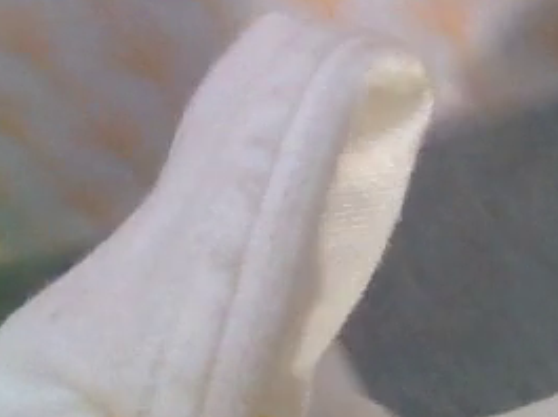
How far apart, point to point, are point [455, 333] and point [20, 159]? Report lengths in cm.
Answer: Approximately 38.8 cm.
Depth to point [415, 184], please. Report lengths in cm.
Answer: Approximately 62.9 cm.
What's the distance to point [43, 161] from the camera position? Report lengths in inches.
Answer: Approximately 27.5 in.
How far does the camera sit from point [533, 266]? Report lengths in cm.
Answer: Approximately 55.2 cm.
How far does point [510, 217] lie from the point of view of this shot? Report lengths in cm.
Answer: Approximately 57.9 cm.
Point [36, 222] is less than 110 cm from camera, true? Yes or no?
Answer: Yes.
